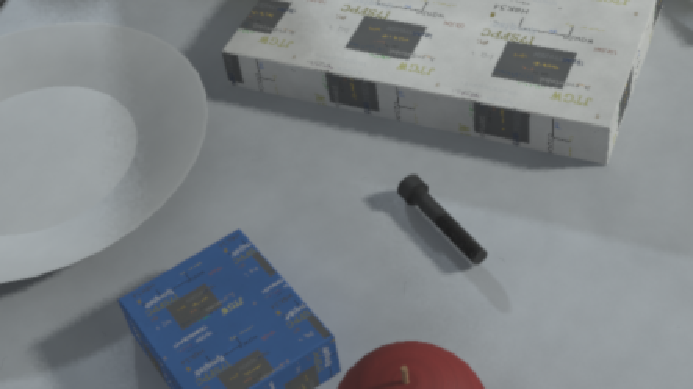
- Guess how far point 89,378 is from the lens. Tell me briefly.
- 56.1 centimetres.
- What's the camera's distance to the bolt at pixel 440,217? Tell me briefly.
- 59.2 centimetres or so.
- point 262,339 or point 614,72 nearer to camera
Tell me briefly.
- That's point 262,339.
